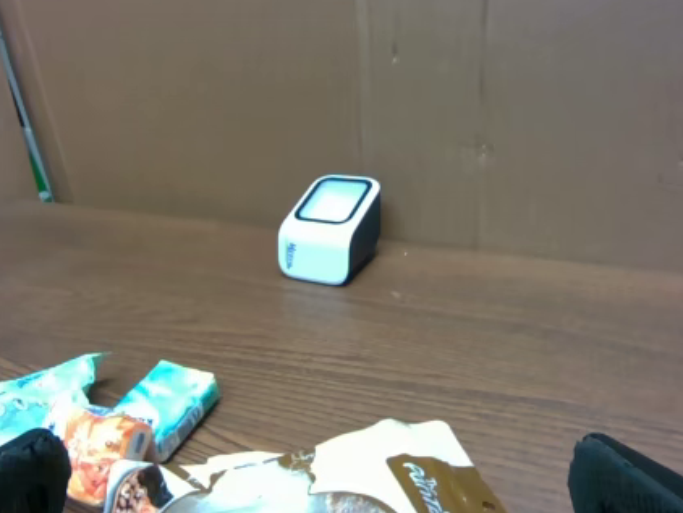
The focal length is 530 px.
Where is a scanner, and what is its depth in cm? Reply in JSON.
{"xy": [330, 228], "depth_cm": 56.3}
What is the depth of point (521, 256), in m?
0.605
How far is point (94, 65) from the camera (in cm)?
82.1
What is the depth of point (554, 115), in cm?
53.9
